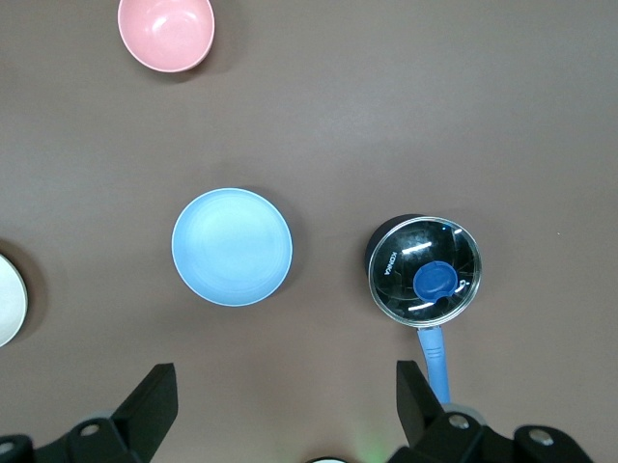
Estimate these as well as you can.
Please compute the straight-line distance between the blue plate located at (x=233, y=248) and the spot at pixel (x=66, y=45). 0.413 meters
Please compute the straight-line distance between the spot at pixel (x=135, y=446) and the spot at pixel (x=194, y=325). 0.576 meters
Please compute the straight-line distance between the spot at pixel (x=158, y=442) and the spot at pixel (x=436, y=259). 0.471 meters
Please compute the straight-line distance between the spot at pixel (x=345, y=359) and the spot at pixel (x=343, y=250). 0.201 meters
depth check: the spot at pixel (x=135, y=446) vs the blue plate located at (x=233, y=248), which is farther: the blue plate located at (x=233, y=248)
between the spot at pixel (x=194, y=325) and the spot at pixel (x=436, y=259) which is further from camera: the spot at pixel (x=194, y=325)
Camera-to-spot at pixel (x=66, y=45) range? 0.583 meters
